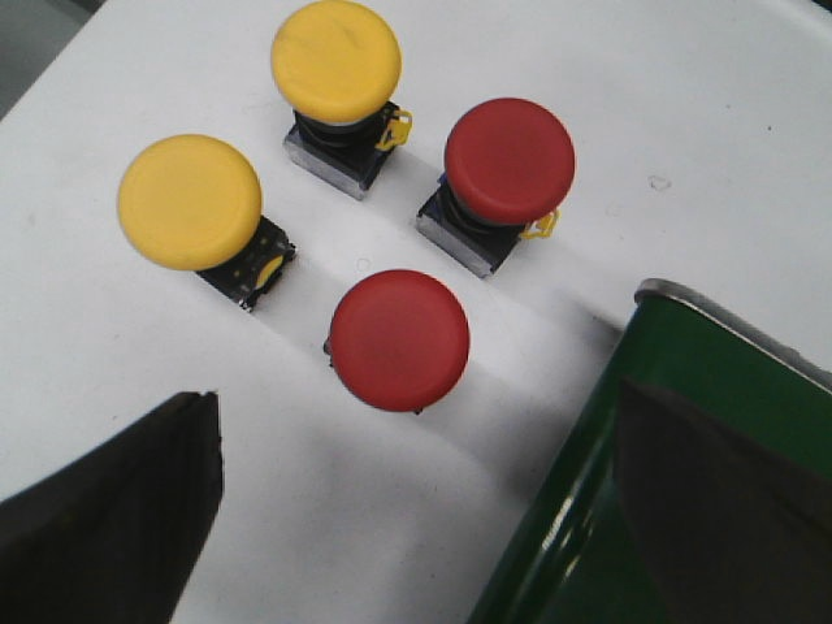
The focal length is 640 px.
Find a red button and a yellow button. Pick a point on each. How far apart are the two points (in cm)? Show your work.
Red button: at (399, 338), depth ≈ 16.9 cm
Yellow button: at (336, 57), depth ≈ 18.5 cm
Difference in the image plane ≈ 8.2 cm
Depth difference = 18.5 - 16.9 = 1.6 cm
Straight-line distance = √(difference in the image plane² + depth difference²) = √(8.2² + 1.6²) = 8.4 cm
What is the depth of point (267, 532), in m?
0.227
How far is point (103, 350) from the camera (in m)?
0.236
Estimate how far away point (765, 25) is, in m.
0.288
